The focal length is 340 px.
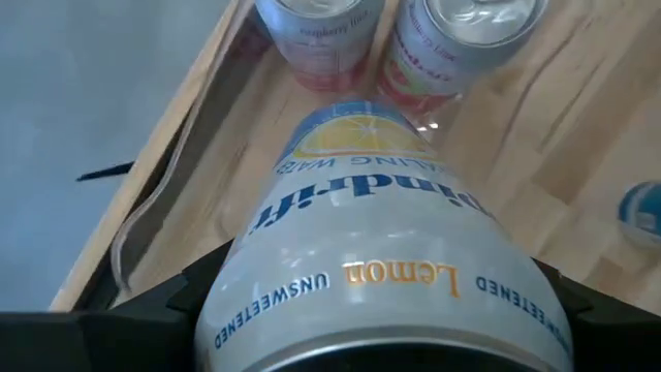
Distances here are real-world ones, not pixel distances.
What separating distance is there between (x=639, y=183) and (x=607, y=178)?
1.00 inches

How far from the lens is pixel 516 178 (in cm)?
26.9

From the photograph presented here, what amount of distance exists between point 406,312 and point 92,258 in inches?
12.11

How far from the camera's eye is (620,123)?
0.264 m

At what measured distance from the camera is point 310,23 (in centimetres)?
14.7

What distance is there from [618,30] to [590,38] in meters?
0.022

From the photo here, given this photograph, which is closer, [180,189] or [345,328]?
[345,328]

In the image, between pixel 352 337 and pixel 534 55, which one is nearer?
pixel 352 337

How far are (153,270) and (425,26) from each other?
0.903 ft

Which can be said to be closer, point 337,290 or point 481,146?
point 337,290

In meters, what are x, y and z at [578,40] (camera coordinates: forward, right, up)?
(0.262, 0.195, 0.117)

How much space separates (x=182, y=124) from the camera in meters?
0.263

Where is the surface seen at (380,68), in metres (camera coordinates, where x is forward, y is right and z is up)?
(0.259, 0.037, 0.093)

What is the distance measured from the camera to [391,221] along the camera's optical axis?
0.059m

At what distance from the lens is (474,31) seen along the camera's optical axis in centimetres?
14.4

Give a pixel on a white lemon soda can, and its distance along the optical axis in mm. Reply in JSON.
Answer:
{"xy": [372, 279], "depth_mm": 51}

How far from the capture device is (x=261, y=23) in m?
0.259

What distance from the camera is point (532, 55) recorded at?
0.264 meters
